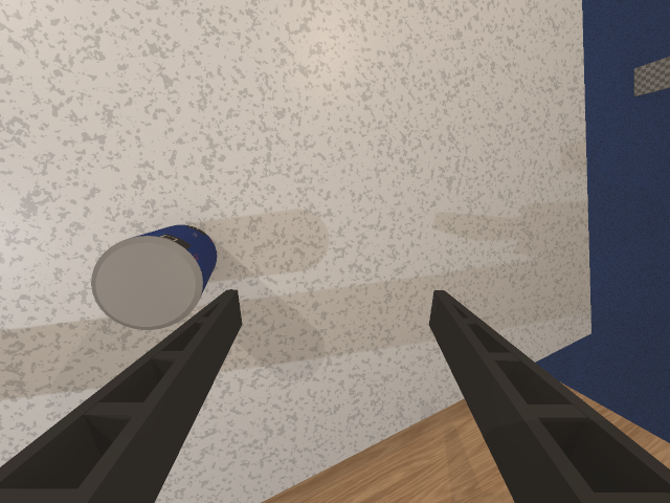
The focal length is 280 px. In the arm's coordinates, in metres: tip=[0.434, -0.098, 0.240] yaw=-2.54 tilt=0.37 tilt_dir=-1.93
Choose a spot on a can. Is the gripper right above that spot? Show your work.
Can: pixel (154, 277)
Where the gripper would land: (278, 243)
Offset right in the picture ≈ -0.097 m
Offset up in the picture ≈ -0.003 m
Picture right, in the arm's axes = (cos(yaw), sin(yaw)) = (cos(-2.54), sin(-2.54)) = (-0.824, -0.566)
Picture up, in the arm's axes = (-sin(yaw), cos(yaw)) = (0.566, -0.824)
Move = offset right × picture right + offset up × picture up = -0.097 × (-0.824, -0.566) + (-0.003) × (0.566, -0.824) = (0.078, 0.057) m
New position = tip + move = (0.434, -0.098) + (0.078, 0.057) = (0.512, -0.041) m
Distance to move = √(0.078² + 0.057²) = 0.097 m
Lined up (within 0.02 m)? 0.097 ≥ 0.02, so no
